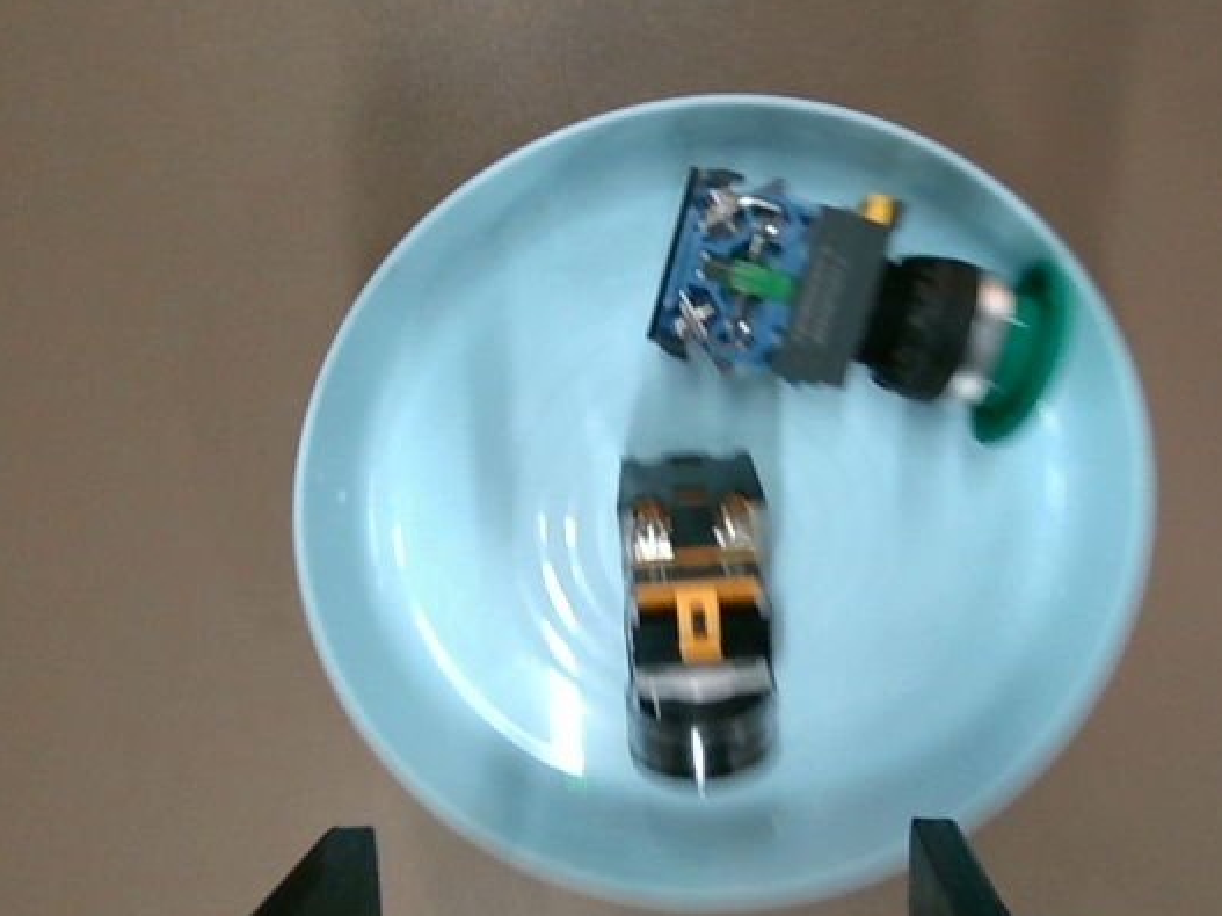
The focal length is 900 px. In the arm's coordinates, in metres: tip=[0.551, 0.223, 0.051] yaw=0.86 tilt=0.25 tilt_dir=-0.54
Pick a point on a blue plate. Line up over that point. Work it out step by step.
Blue plate: at (958, 578)
Spot straight below the gripper: (650, 749)
Offset right in the image ~ 0.075 m
Offset up in the image ~ 0.021 m
Image right, in the arm's axes = (cos(yaw), sin(yaw)) = (cos(0.86), sin(0.86)) = (0.652, 0.758)
Image up, in the arm's axes = (-sin(yaw), cos(yaw)) = (-0.758, 0.652)
Move = offset right * image right + offset up * image up = 0.075 * (0.652, 0.758) + 0.021 * (-0.758, 0.652) = (0.033, 0.071) m
New position = tip + move = (0.551, 0.223) + (0.033, 0.071) = (0.584, 0.294) m
Length of the move = sqrt(0.033**2 + 0.071**2) = 0.078 m
Already lined up (within 0.02 m)? 0.078 >= 0.02, so no
